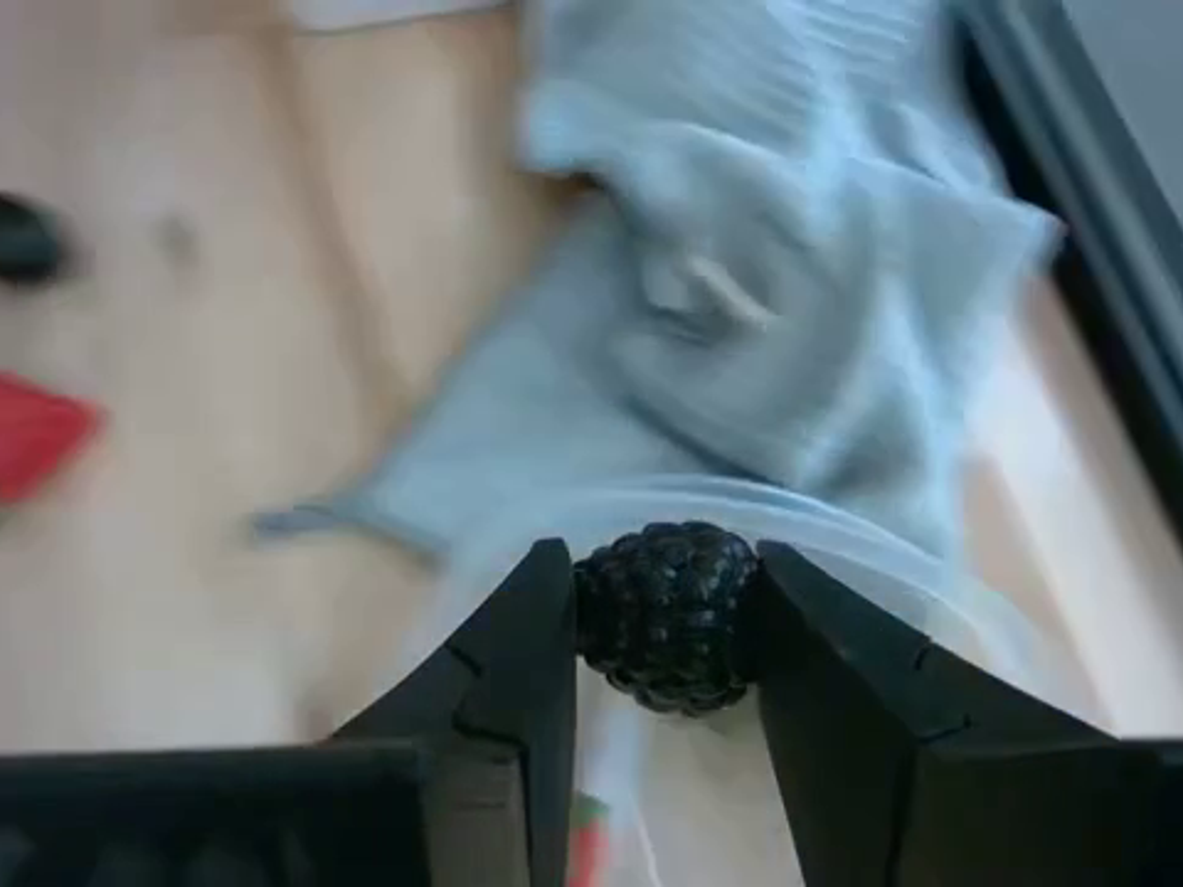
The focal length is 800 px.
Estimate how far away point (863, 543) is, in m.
0.198
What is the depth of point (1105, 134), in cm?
29.0
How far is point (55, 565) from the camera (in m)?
0.205
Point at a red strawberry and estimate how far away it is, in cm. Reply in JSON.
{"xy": [8, 432], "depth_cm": 18.8}
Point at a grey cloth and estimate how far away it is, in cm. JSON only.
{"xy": [755, 294], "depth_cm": 21.7}
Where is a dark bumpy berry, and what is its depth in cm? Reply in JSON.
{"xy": [669, 614], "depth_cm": 9.4}
